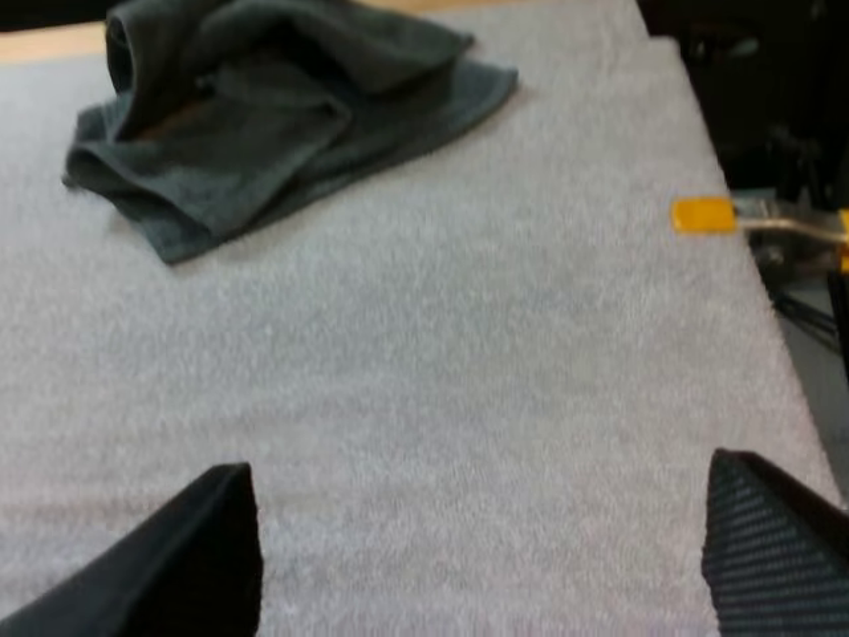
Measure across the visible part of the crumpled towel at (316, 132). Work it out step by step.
Physical size: about 25.6 cm
Edges: (74, 132), (467, 132)
Apparent size = 467 - 74 = 393 px
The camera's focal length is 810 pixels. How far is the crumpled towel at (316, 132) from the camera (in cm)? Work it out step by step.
Depth = focal length * physical size / apparent size = 810 * 25.6 / 393 = 52.8 cm
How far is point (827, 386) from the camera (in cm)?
103.0
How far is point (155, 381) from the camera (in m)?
0.432
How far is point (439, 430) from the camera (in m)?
0.389
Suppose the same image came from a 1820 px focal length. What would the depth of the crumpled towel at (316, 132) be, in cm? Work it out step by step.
Depth = focal length * physical size / apparent size = 1820 * 25.6 / 393 = 118.6 cm
